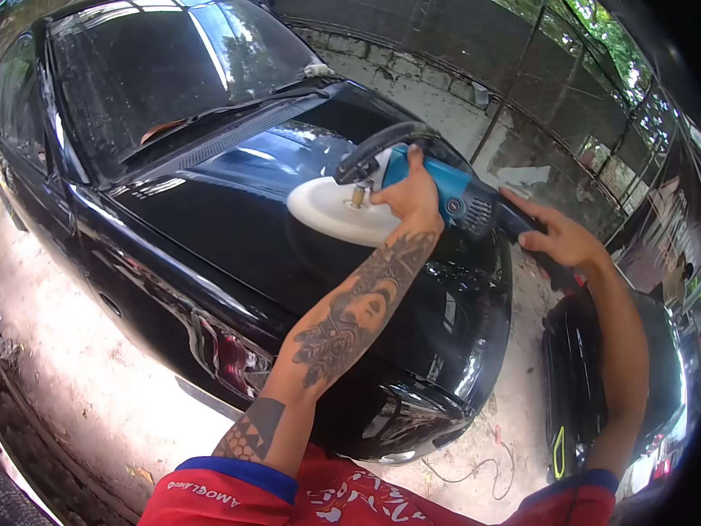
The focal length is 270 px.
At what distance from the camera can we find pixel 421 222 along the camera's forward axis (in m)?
0.305

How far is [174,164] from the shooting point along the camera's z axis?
42.3 cm

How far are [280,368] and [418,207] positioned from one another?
23.9 centimetres

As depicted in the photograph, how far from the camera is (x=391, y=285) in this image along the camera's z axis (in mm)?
291

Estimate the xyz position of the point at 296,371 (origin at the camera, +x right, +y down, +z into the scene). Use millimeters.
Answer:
(-52, 109, 249)

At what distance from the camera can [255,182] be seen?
0.461 meters

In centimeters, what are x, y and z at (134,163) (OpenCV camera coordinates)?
(-42.6, -20.7, 38.3)

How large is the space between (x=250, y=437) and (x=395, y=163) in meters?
0.373

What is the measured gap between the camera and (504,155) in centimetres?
215.7

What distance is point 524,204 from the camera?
0.976ft

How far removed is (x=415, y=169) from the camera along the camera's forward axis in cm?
32.9

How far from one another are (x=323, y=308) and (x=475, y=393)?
51.1 cm

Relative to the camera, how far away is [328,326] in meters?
0.270

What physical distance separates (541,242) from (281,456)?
357 mm

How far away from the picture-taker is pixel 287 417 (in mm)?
206

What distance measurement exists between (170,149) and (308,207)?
34.3 cm

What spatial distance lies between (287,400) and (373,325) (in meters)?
0.120

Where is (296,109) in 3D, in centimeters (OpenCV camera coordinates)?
(-15.2, -47.4, 72.1)
